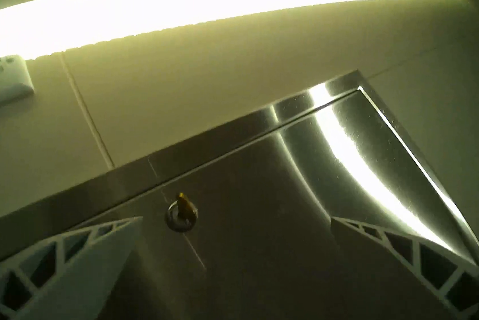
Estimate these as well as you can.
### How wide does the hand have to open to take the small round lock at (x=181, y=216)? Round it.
Just about 2 cm.

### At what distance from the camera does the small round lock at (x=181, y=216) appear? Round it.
Close to 19 cm.

